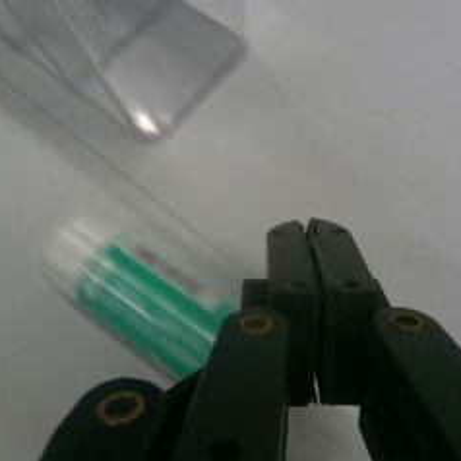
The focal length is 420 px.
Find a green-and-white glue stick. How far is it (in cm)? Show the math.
Location: (148, 303)
Opposite edges: (109, 329), (159, 256)
Size in pixels = √((159 − 109)² + (329 − 256)²) = 88 px
Real size ≈ 2.8 cm
Depth = focal length × real size / size in pixels = 420 × 2.8 / 88 = 13.4 cm
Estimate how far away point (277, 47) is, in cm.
16.5
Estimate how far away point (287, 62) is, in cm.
16.3
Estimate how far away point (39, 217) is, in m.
0.15
